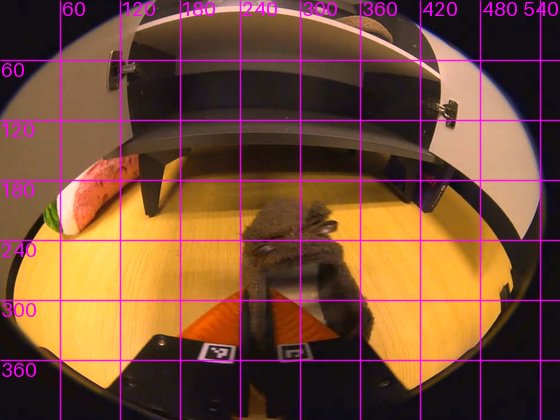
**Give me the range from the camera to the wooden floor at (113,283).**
About 14.3 centimeters.

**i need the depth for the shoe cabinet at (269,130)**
About 19.6 centimeters.

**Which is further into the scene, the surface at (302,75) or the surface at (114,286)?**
The surface at (302,75).

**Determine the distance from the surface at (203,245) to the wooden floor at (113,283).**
About 12.9 centimeters.

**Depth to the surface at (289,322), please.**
About 9.4 centimeters.

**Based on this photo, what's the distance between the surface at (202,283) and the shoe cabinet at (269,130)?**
About 19.9 centimeters.

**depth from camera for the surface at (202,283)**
About 17.0 centimeters.

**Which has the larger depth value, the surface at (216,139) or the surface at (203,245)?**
The surface at (203,245).

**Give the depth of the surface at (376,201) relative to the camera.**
About 31.2 centimeters.

